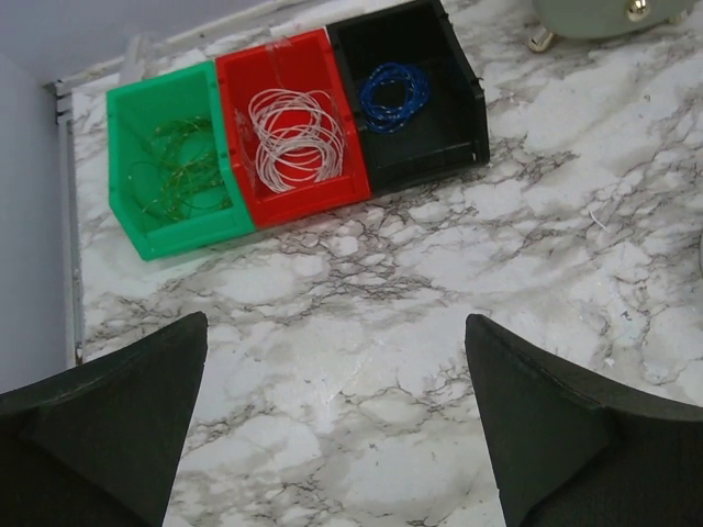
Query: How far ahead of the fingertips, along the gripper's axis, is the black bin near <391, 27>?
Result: 40.7 centimeters forward.
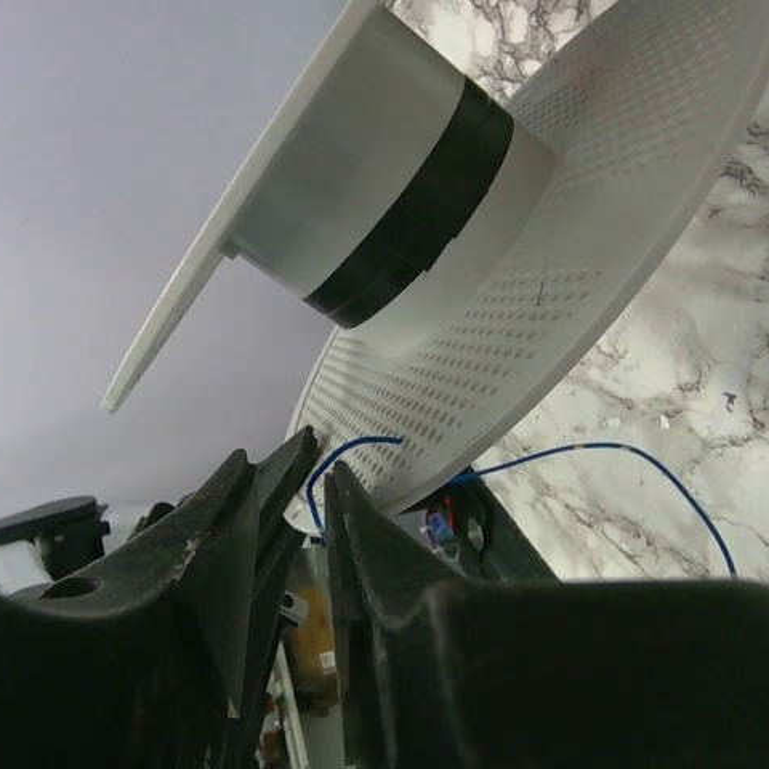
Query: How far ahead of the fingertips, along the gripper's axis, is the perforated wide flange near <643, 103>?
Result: 6.0 centimeters forward.
